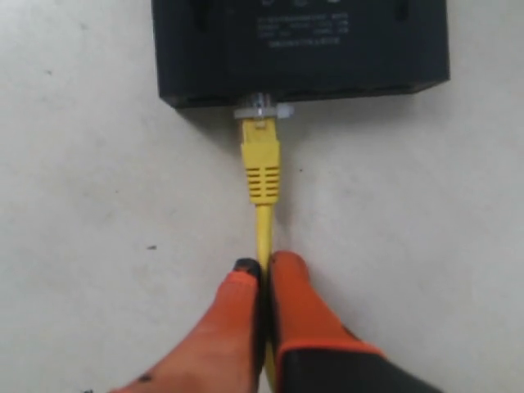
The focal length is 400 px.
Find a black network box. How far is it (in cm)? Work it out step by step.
Position in the image: (224, 51)
Endpoints: (156, 54), (448, 54)
Apparent size = 448 - 156 = 292 px
Actual size: about 8.2 cm
Depth = focal length * actual size / apparent size = 400 * 8.2 / 292 = 11.2 cm
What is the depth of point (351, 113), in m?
0.139
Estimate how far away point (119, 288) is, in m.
0.134
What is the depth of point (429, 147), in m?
0.142
